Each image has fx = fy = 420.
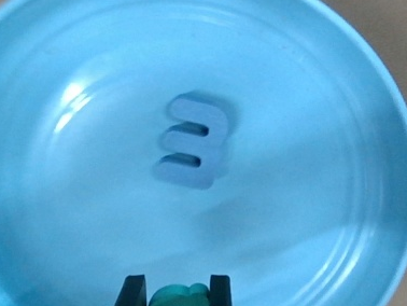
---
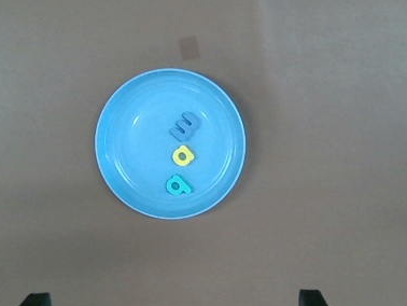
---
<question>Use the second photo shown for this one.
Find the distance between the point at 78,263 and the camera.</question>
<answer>The camera depth at the point at 78,263 is 59.7 cm.</answer>
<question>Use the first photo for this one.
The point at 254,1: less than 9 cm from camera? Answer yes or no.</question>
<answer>No</answer>
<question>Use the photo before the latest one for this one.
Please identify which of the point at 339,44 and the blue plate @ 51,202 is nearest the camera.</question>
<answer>From the camera's viewpoint, the closer of the point at 339,44 and the blue plate @ 51,202 is the point at 339,44.</answer>
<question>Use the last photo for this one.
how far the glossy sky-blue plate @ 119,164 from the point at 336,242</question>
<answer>The Euclidean distance from the glossy sky-blue plate @ 119,164 to the point at 336,242 measures 31.7 cm.</answer>
